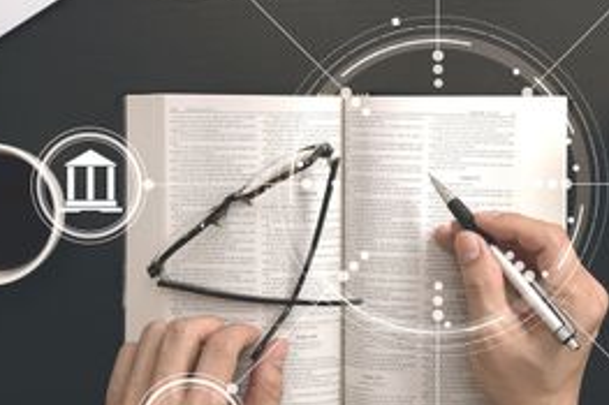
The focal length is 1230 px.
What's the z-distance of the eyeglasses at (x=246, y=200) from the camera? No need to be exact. 723mm
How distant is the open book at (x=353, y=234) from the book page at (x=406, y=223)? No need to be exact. 32mm
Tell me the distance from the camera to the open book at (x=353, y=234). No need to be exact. 721mm
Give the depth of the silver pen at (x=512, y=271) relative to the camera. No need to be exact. 711mm
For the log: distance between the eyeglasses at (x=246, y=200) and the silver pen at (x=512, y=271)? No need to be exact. 161mm
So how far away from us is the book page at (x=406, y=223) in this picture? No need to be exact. 719mm
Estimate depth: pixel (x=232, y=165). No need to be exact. 727mm
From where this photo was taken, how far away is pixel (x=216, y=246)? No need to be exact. 726mm
